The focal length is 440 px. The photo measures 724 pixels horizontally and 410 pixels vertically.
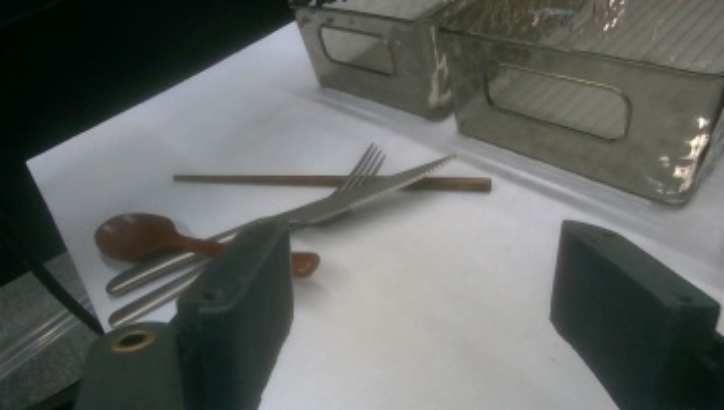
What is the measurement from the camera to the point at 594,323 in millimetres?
81

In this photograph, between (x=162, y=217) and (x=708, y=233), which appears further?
(x=162, y=217)

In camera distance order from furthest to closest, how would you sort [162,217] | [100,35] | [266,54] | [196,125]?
[100,35], [266,54], [196,125], [162,217]

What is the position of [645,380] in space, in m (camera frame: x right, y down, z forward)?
(0.045, 0.028, 0.067)

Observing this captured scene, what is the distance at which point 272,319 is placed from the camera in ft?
0.291

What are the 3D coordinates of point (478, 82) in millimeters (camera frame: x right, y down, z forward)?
(71, -74, 268)

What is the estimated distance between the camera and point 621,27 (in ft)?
1.184

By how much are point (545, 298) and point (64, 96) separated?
4.042 ft

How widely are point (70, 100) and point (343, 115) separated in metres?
1.020

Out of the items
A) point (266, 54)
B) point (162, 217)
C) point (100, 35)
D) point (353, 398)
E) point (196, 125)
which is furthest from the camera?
point (100, 35)

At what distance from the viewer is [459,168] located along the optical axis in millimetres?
288

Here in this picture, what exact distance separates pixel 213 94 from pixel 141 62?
81.4cm

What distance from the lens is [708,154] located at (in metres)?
0.201

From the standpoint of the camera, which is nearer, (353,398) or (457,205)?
(353,398)

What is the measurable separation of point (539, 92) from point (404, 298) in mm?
191

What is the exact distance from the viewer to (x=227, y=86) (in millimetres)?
473

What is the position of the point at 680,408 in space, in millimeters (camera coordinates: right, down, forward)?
(50, 32, 65)

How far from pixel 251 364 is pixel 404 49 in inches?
10.57

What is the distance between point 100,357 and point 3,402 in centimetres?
140.5

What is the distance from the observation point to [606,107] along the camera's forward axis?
0.289m

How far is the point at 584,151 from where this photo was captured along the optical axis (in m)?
0.238

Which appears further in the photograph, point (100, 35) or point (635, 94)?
point (100, 35)

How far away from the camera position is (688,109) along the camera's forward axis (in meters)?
0.186
